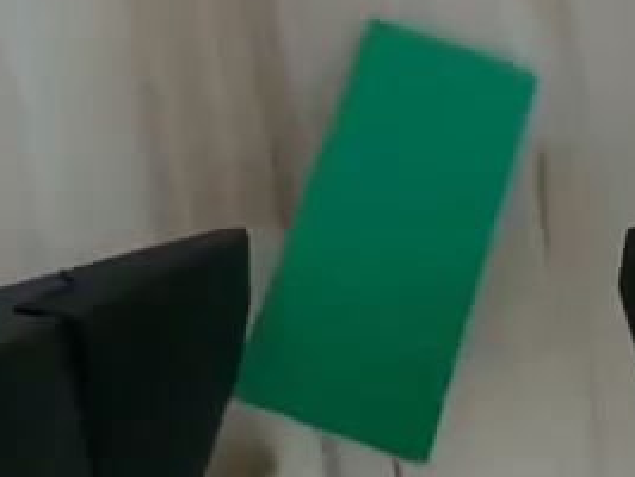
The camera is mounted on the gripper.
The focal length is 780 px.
The green block near 397,242 is approximately 2.9 centimetres in width.
The green block near 397,242 appears at a camera distance of 11.5 centimetres.
The overall length of the green block near 397,242 works out to 6.1 centimetres.
